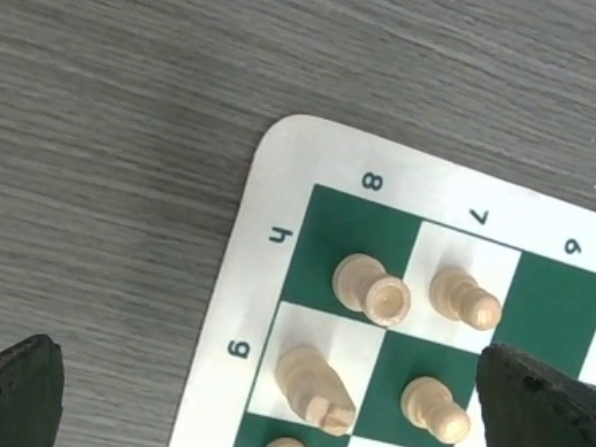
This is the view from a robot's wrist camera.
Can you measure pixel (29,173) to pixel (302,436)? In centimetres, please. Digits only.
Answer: 11.6
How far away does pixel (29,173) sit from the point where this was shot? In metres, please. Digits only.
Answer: 0.195
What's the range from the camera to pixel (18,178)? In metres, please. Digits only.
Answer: 0.195
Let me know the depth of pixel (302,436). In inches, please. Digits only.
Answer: 8.7
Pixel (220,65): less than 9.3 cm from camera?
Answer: No
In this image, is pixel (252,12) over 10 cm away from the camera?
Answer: Yes
